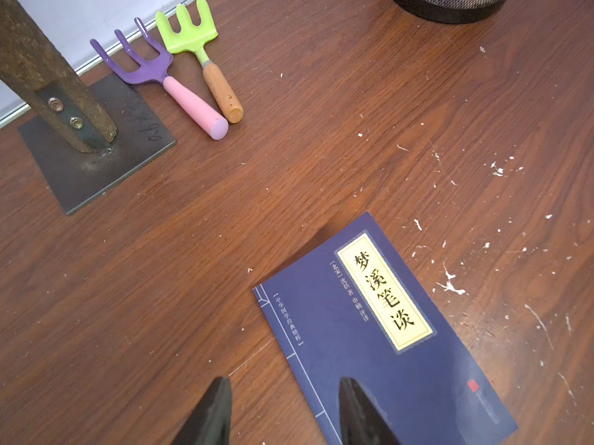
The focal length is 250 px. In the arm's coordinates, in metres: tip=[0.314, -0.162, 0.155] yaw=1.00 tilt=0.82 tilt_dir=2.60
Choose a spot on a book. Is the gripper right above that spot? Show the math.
Book: at (315, 328)
Spot straight below the gripper: (290, 348)
Error right in the picture ≈ 0.022 m
Error up in the picture ≈ 0.017 m
Picture right, in the arm's axes = (cos(yaw), sin(yaw)) = (cos(1.00), sin(1.00)) = (0.540, 0.841)
Picture up, in the arm's axes = (-sin(yaw), cos(yaw)) = (-0.841, 0.540)
Move = error right × picture right + error up × picture up = 0.022 × (0.540, 0.841) + 0.017 × (-0.841, 0.540) = (-0.002, 0.028) m
Goal = tip + move = (0.314, -0.162) + (-0.002, 0.028) = (0.312, -0.134) m
Length of the move = √((-0.002)² + 0.028²) = 0.028 m
Lined up (within 0.02 m)? 0.028 ≥ 0.02, so no
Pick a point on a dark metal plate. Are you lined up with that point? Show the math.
Dark metal plate: at (122, 165)
Spot straight below the gripper: (290, 348)
Error right in the picture ≈ -0.195 m
Error up in the picture ≈ 0.186 m
Picture right, in the arm's axes = (cos(yaw), sin(yaw)) = (cos(1.00), sin(1.00)) = (0.540, 0.841)
Picture up, in the arm's axes = (-sin(yaw), cos(yaw)) = (-0.841, 0.540)
Move = error right × picture right + error up × picture up = -0.195 × (0.540, 0.841) + 0.186 × (-0.841, 0.540) = (-0.262, -0.064) m
Goal = tip + move = (0.314, -0.162) + (-0.262, -0.064) = (0.052, -0.226) m
Length of the move = √((-0.262)² + (-0.064)²) = 0.270 m
Lined up (within 0.02 m)? 0.270 ≥ 0.02, so no
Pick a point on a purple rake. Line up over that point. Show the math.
Purple rake: at (145, 65)
Spot straight below the gripper: (290, 348)
Error right in the picture ≈ -0.192 m
Error up in the picture ≈ 0.331 m
Picture right, in the arm's axes = (cos(yaw), sin(yaw)) = (cos(1.00), sin(1.00)) = (0.540, 0.841)
Picture up, in the arm's axes = (-sin(yaw), cos(yaw)) = (-0.841, 0.540)
Move = error right × picture right + error up × picture up = -0.192 × (0.540, 0.841) + 0.331 × (-0.841, 0.540) = (-0.382, 0.017) m
Goal = tip + move = (0.314, -0.162) + (-0.382, 0.017) = (-0.068, -0.145) m
Length of the move = √((-0.382)² + 0.017²) = 0.382 m
Lined up to begin with (within 0.02 m)? 0.382 ≥ 0.02, so no
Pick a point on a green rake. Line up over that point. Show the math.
Green rake: at (186, 33)
Spot straight below the gripper: (290, 348)
Error right in the picture ≈ -0.140 m
Error up in the picture ≈ 0.379 m
Picture right, in the arm's axes = (cos(yaw), sin(yaw)) = (cos(1.00), sin(1.00)) = (0.540, 0.841)
Picture up, in the arm's axes = (-sin(yaw), cos(yaw)) = (-0.841, 0.540)
Move = error right × picture right + error up × picture up = -0.140 × (0.540, 0.841) + 0.379 × (-0.841, 0.540) = (-0.394, 0.087) m
Goal = tip + move = (0.314, -0.162) + (-0.394, 0.087) = (-0.080, -0.075) m
Length of the move = √((-0.394)² + 0.087²) = 0.403 m
Lined up to begin with (within 0.02 m)? 0.403 ≥ 0.02, so no
